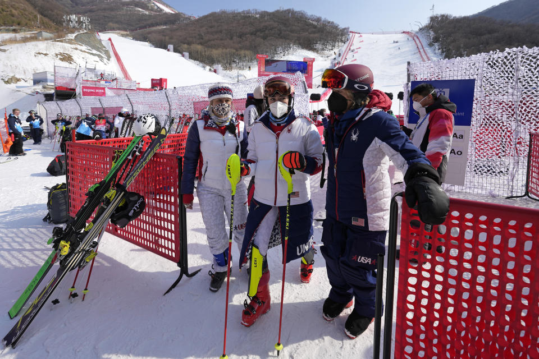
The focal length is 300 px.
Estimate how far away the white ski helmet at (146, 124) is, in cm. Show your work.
Endpoints: (132, 126), (161, 126)
True size: about 26.5 cm
Size in the image = 161 - 132 = 29 px
Depth = focal length * true size / size in the image = 300 * 26.5 / 29 = 274.1 cm
